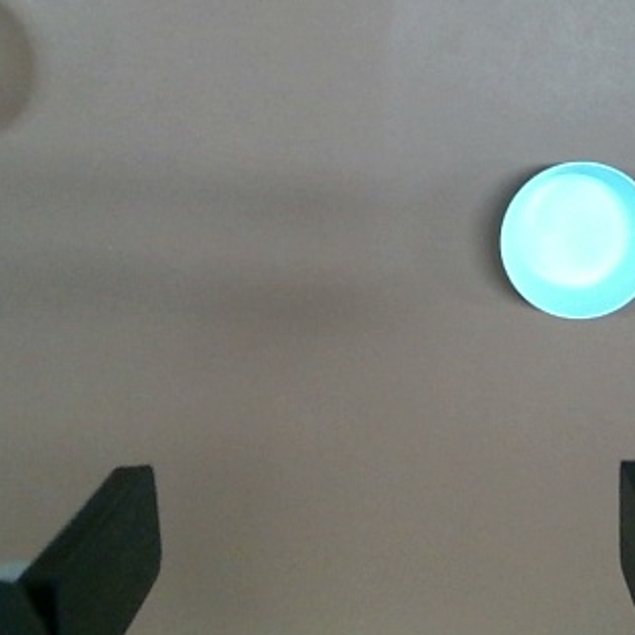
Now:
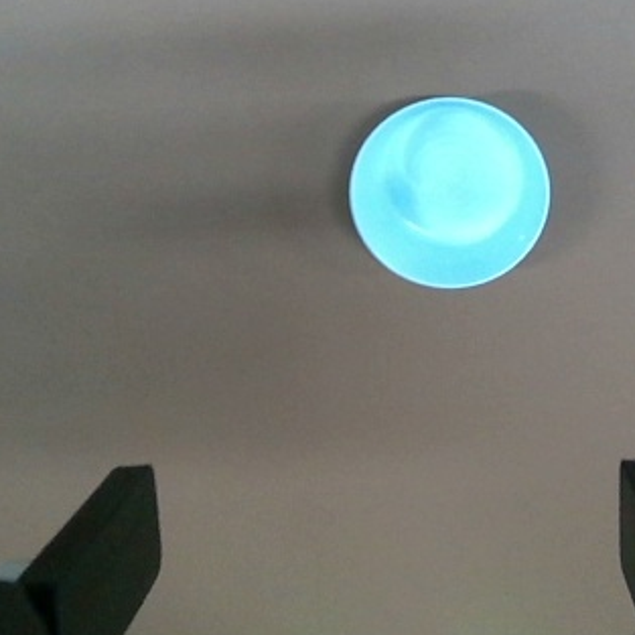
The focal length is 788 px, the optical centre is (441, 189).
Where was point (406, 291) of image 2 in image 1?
[527, 318]
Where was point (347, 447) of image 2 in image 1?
[452, 458]
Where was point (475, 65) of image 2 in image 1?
[607, 144]
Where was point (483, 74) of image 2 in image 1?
[612, 152]
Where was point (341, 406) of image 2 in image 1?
[453, 419]
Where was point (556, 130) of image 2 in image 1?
out of view
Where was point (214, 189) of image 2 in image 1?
[382, 218]
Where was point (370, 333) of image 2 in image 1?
[488, 356]
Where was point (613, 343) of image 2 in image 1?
out of view
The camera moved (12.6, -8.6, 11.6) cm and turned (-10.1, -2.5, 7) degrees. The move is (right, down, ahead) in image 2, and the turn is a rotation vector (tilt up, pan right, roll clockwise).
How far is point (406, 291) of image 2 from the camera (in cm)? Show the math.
Same point in image 1: (527, 318)
Lens distortion: small
Without the rotation = (527, 318) rotated by (10.1, 2.5, -7) degrees = (567, 165)
Disparity in x = 567 - 406 = 161 px
Pixels from centre = 567 - 441 = 126 px
Depth = (focal length * move right - pixels from centre * move ahead) / disparity = (788 * 12.6 - 126 * 11.6) / 161 = (9928.8 - 1461.6) / 161 = 8467.2 / 161 = 52.6 cm
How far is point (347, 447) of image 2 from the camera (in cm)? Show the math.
Same point in image 1: (452, 458)
Lens distortion: small
Without the rotation = (452, 458) rotated by (10.1, 2.5, -7) degrees = (508, 306)
Disparity in x = 508 - 347 = 161 px
Pixels from centre = 508 - 441 = 67 px
Depth = (focal length * move right - pixels from centre * move ahead) / disparity = (788 * 12.6 - 67 * 11.6) / 161 = (9928.8 - 777.2) / 161 = 9151.6 / 161 = 56.8 cm
